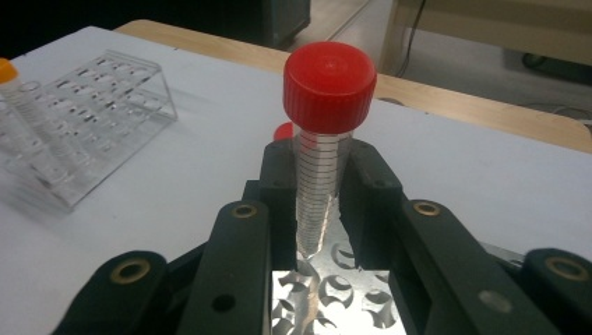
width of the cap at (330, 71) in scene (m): 0.018
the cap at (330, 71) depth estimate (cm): 6.1
